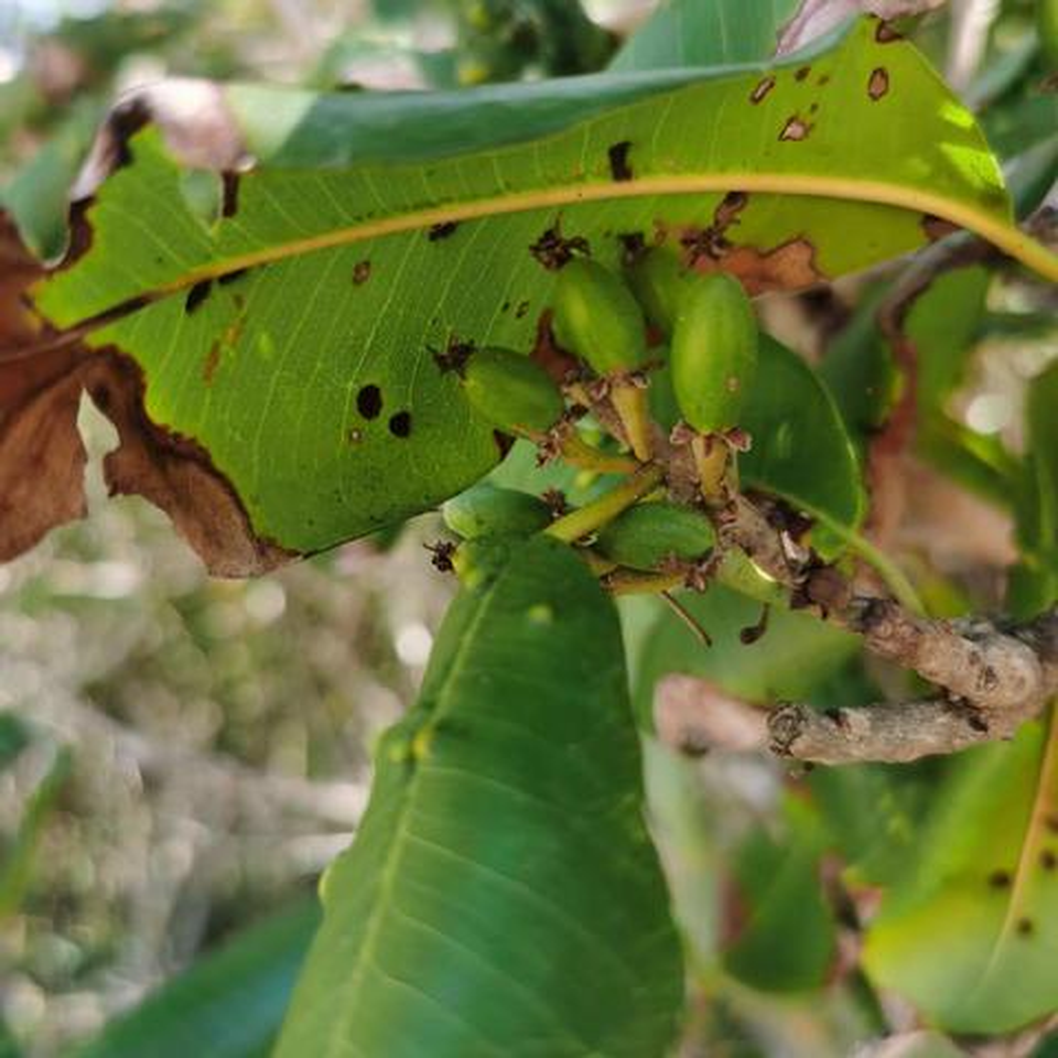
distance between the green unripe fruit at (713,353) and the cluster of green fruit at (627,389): 0.010 m
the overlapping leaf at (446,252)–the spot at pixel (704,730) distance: 0.086 m
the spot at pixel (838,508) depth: 0.275 m
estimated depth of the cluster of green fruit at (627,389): 0.240 m
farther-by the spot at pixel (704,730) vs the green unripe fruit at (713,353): 0.079 m
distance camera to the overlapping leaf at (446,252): 0.253 m
